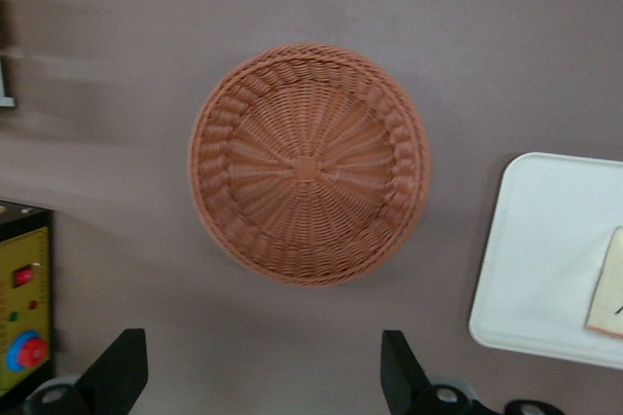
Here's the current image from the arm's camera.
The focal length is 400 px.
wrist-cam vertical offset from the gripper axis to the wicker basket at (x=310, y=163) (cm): up: 4.9
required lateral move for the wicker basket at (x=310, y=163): right
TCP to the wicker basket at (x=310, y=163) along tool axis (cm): 37.0
